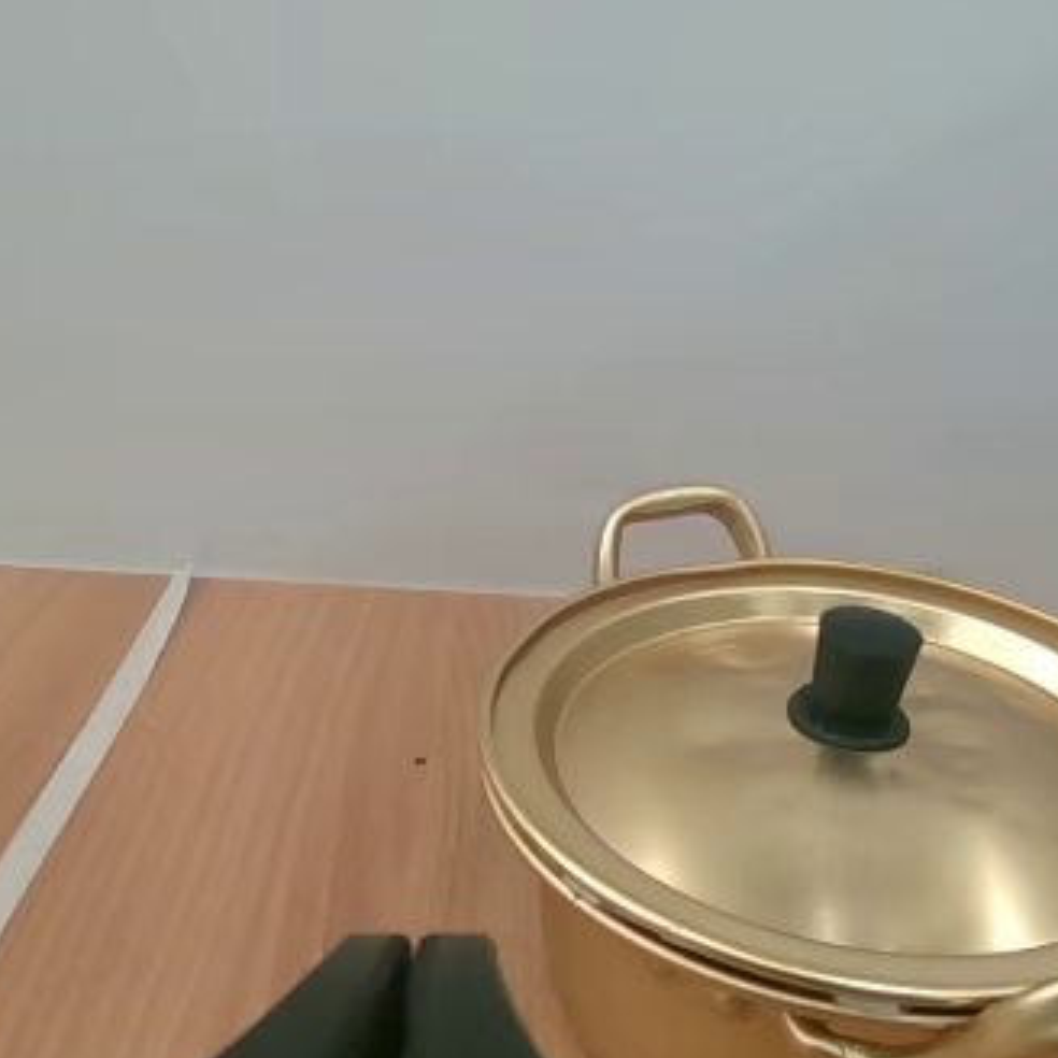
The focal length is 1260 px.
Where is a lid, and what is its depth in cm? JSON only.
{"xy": [846, 778], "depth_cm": 26.5}
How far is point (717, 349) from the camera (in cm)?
44.2
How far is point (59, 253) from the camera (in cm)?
43.1
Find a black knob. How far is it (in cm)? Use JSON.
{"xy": [846, 711], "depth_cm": 27.2}
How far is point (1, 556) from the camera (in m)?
0.494
